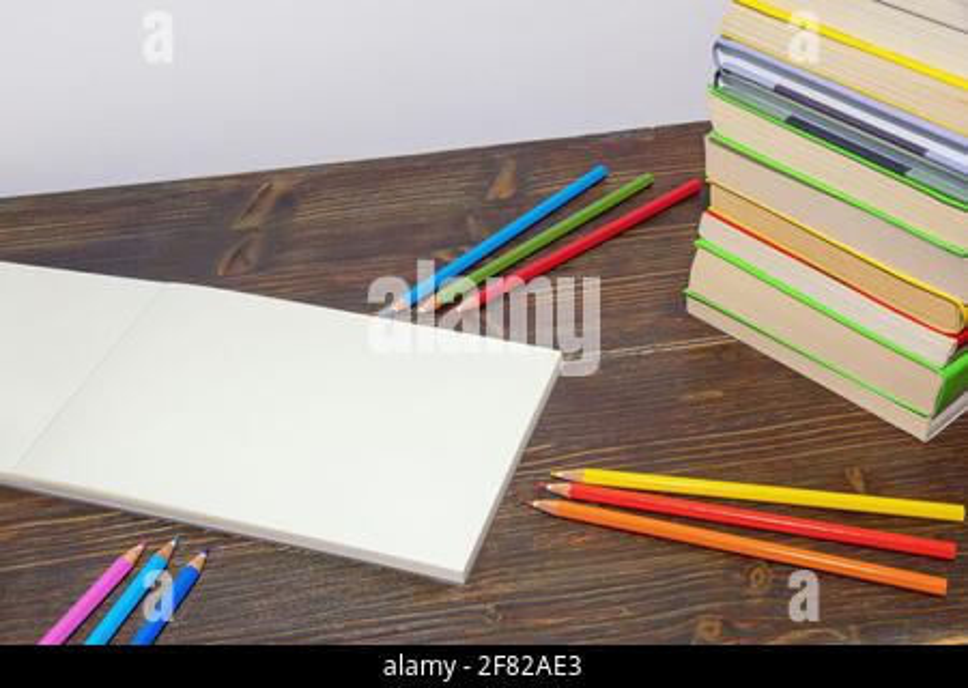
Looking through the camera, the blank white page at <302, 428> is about 82.6 cm away.
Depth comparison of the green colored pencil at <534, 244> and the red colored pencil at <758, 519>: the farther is the green colored pencil.
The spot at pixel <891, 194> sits 77.3 cm from the camera.
